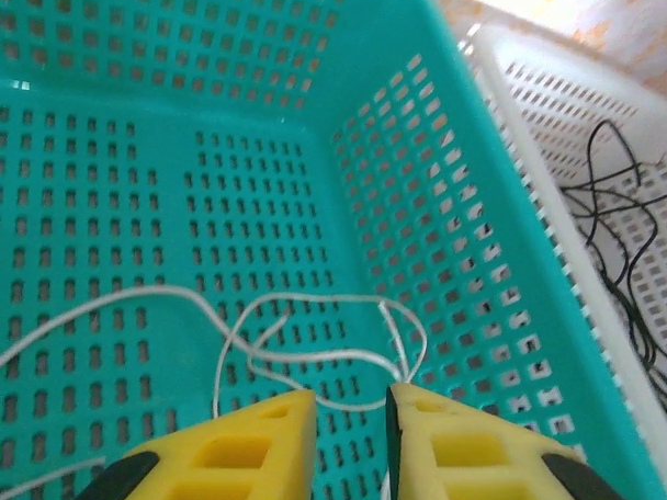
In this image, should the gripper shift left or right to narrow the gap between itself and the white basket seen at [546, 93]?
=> Right
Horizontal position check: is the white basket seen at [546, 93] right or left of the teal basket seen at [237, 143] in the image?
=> Right
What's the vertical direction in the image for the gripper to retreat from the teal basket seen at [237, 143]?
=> Down
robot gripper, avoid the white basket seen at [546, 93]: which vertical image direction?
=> Down
